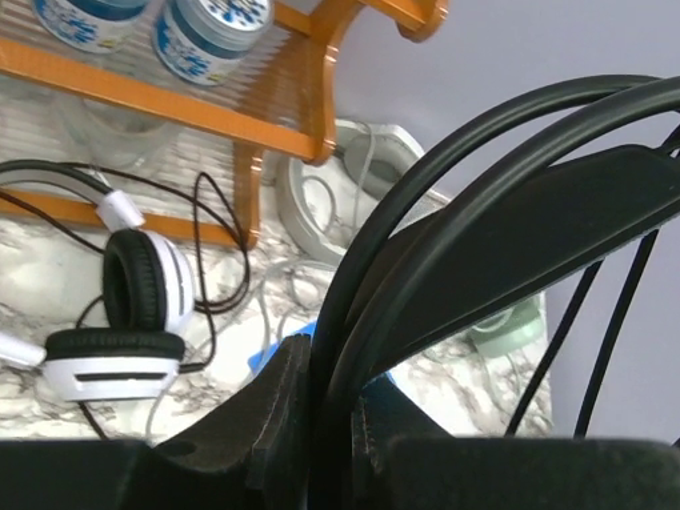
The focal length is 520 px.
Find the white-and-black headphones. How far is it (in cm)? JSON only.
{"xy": [128, 360], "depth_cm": 37.7}
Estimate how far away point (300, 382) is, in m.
0.105
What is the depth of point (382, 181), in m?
0.680
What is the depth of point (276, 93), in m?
0.471
